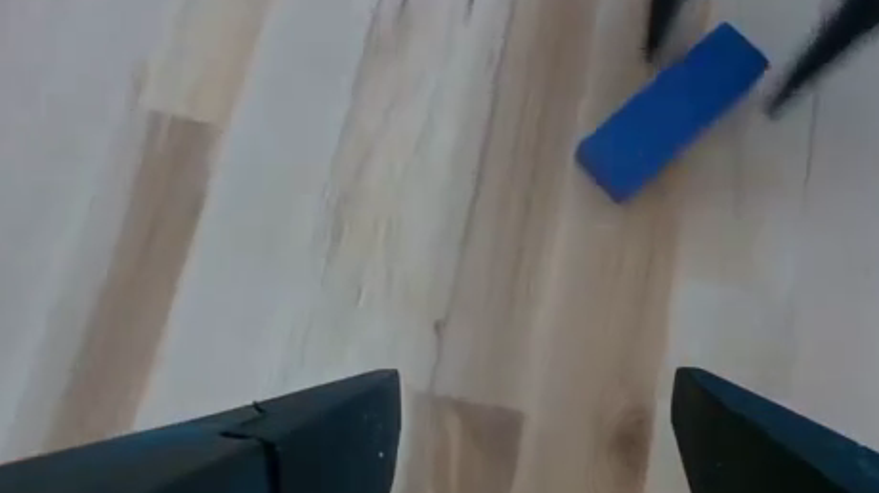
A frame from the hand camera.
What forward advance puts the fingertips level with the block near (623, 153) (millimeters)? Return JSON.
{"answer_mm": 127}
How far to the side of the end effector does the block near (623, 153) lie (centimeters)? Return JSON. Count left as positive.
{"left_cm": -4.1}
